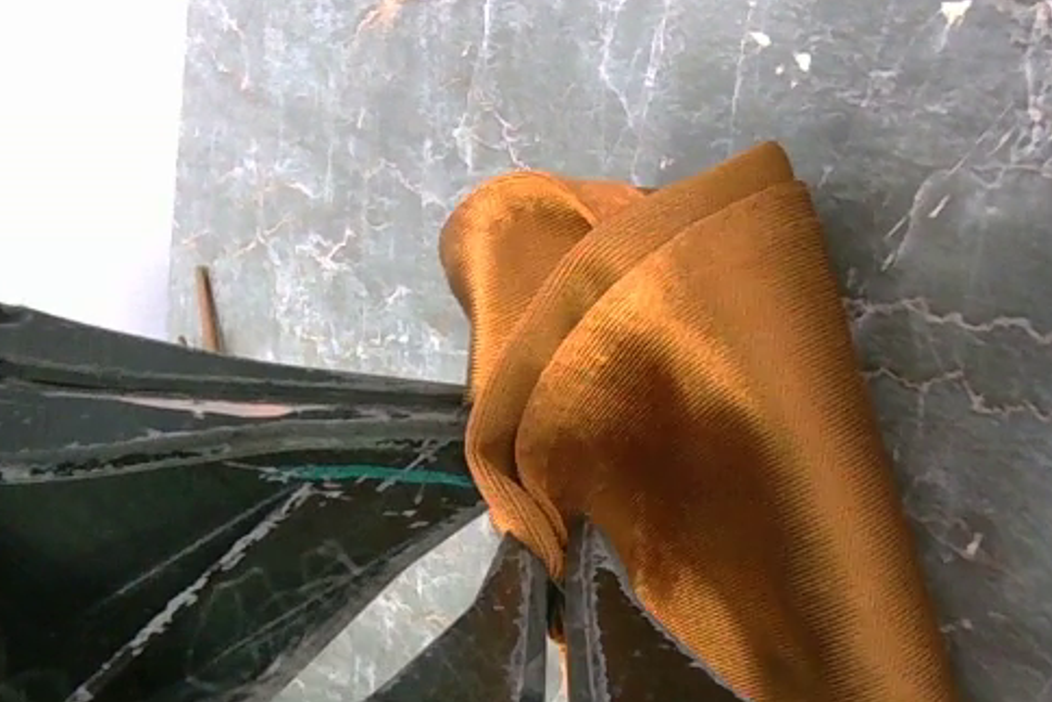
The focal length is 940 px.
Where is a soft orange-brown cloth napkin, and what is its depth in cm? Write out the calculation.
Position in the image: (674, 424)
Edges: (494, 516), (867, 406)
Size in pixels = sqrt((867 - 494)**2 + (516 - 406)**2) = 389 px
Actual size ~ 5.5 cm
Depth = focal length * actual size / size in pixels = 940 * 5.5 / 389 = 13.3 cm
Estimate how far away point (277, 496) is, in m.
0.136
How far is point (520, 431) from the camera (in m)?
0.139
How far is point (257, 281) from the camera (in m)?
0.397
